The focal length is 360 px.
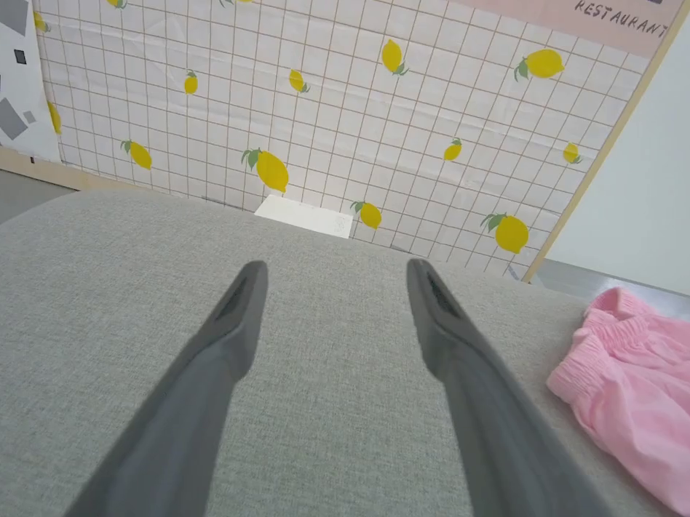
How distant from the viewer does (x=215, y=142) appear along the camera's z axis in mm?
821

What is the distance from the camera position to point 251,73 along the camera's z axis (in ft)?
2.395

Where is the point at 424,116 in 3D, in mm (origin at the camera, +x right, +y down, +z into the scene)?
(167, -301, 749)

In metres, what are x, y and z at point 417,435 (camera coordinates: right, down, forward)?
(0.038, 0.095, 0.195)

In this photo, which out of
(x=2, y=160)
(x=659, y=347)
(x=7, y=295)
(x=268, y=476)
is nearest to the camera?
(x=268, y=476)

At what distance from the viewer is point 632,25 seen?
631mm

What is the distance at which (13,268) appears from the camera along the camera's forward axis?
0.237 metres

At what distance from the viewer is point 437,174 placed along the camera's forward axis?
32.04 inches

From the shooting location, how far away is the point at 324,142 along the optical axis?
79.8 centimetres

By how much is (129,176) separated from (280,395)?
0.923 meters

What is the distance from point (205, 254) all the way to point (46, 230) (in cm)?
14.0

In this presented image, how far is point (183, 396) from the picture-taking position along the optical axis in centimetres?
6.8

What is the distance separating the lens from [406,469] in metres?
0.179

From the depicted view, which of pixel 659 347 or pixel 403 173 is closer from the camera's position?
pixel 659 347

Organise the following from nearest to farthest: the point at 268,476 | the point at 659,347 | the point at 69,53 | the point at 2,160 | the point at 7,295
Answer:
1. the point at 268,476
2. the point at 7,295
3. the point at 659,347
4. the point at 69,53
5. the point at 2,160

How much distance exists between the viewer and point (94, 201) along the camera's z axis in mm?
333

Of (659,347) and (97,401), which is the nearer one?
(97,401)

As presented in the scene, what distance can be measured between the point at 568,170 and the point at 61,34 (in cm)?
115.4

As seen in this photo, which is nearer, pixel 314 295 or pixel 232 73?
pixel 314 295

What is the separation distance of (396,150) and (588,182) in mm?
423

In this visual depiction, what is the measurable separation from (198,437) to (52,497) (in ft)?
0.436

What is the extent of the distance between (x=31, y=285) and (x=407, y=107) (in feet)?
2.317

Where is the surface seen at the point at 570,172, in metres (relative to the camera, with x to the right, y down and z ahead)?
(0.486, -0.187, 0.781)
